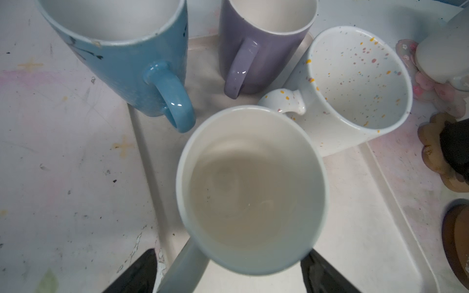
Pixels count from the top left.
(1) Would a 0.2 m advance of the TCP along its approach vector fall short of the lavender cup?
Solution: no
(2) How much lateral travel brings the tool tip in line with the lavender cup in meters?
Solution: right 0.023
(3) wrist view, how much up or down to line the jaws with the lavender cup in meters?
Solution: up 0.108
